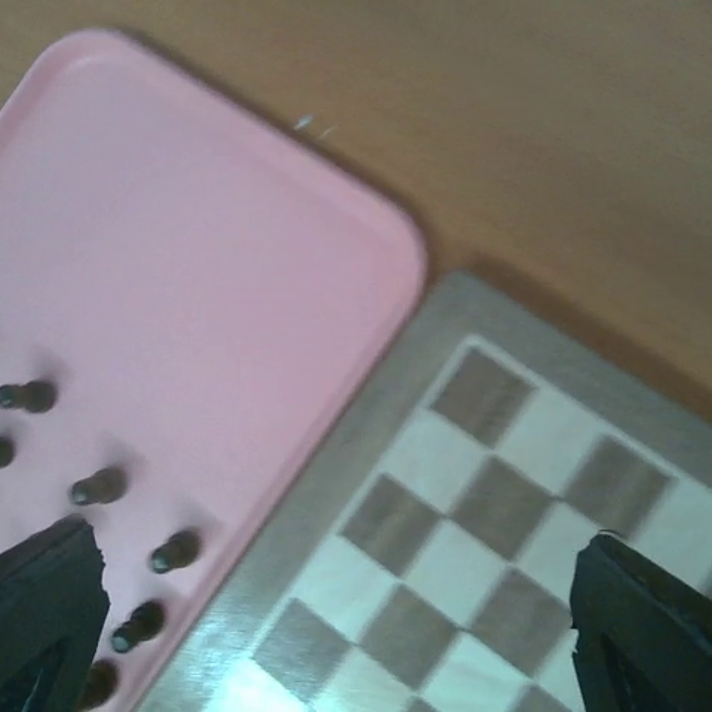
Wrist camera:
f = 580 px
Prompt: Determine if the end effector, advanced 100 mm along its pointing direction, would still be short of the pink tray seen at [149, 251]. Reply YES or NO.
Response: YES

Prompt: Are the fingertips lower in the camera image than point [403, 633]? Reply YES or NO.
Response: NO

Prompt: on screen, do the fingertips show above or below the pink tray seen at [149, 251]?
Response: Below

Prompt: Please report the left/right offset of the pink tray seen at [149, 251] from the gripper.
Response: Left 94 mm

